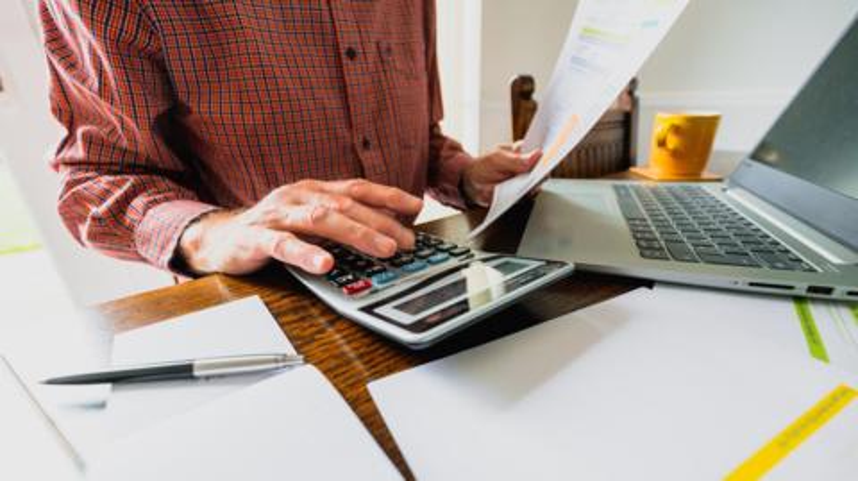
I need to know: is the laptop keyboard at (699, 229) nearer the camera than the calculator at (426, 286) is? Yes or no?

No

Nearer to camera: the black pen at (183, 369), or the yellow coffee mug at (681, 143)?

The black pen, it seems.

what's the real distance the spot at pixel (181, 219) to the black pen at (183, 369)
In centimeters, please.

approx 18.4cm

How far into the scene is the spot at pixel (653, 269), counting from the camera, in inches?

About 12.1in from the camera.

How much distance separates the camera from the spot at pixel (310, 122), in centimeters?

Approximately 47.4cm.

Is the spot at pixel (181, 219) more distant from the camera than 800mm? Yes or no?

No

